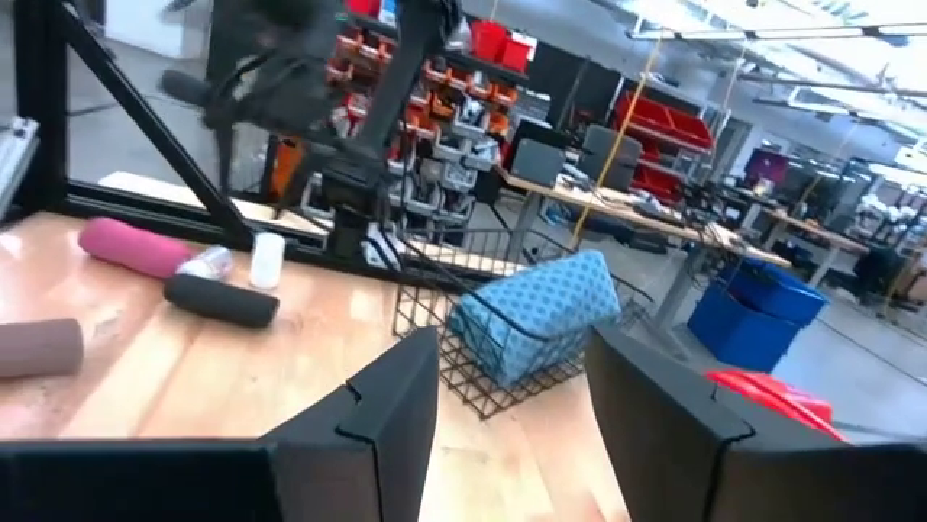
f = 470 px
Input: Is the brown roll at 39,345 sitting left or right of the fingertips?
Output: left
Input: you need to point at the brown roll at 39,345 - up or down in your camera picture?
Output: down
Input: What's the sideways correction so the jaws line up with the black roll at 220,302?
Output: 260 mm to the left
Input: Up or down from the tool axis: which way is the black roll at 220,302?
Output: down
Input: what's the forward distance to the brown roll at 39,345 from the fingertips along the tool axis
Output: 209 mm
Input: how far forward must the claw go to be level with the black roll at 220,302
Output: 333 mm
